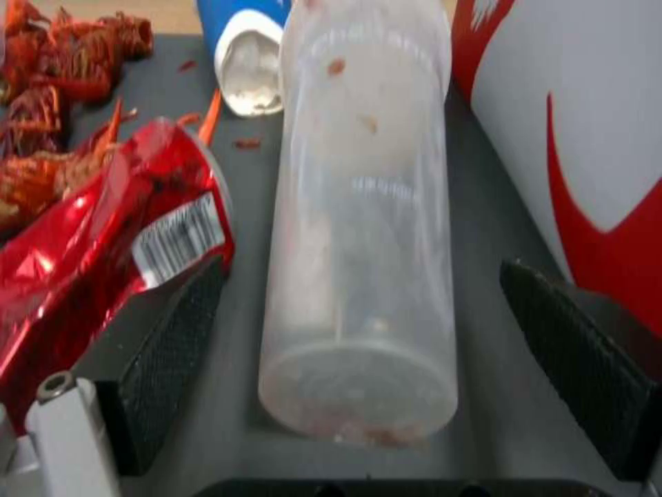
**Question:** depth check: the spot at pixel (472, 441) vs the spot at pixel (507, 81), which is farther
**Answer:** In terms of distance to the camera, between the spot at pixel (472, 441) and the spot at pixel (507, 81) the larger belongs to the spot at pixel (507, 81).

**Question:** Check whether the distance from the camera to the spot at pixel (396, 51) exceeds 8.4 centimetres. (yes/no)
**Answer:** yes

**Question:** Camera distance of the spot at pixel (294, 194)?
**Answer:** The spot at pixel (294, 194) has a depth from the camera of 10.7 centimetres.

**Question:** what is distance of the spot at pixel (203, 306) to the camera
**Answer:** The distance from the camera to the spot at pixel (203, 306) is 10.3 centimetres.

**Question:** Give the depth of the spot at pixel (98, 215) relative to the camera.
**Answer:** Seen from the camera, the spot at pixel (98, 215) lies at a depth of 11.6 centimetres.

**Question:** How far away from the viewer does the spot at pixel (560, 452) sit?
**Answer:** The spot at pixel (560, 452) appears at a camera distance of 11.5 centimetres.

